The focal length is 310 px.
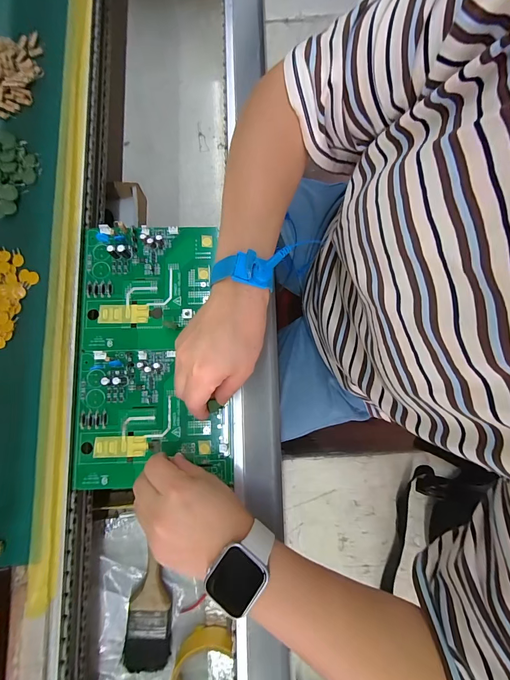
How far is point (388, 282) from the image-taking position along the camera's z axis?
25.3cm

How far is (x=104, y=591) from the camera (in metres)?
0.362

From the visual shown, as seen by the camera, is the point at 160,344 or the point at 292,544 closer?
the point at 160,344

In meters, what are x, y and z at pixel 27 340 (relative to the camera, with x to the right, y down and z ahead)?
(-0.238, 0.000, 0.325)

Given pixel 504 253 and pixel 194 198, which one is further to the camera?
pixel 194 198

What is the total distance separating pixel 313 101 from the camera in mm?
259

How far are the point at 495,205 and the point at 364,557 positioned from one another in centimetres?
55.1

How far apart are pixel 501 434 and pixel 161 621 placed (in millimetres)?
402

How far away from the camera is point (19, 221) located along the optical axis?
0.340 metres

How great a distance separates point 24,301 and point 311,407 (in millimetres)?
391

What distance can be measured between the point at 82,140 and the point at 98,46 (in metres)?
0.146

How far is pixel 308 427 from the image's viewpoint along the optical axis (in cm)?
50.4

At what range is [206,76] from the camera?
50.8 cm

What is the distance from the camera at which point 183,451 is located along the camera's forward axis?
0.320 meters

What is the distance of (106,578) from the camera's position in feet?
1.197

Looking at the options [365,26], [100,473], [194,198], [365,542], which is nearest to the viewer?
[365,26]

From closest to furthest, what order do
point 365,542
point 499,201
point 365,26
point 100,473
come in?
point 499,201, point 365,26, point 100,473, point 365,542

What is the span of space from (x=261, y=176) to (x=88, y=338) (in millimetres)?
241

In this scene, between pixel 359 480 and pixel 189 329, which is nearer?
pixel 189 329

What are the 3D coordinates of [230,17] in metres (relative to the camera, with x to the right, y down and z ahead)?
(-0.030, -0.405, 0.390)

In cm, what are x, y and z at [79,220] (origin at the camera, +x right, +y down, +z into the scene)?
(-19.5, -13.3, 34.7)

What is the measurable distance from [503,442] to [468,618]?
133 mm

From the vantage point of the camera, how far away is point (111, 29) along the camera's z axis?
42.7cm
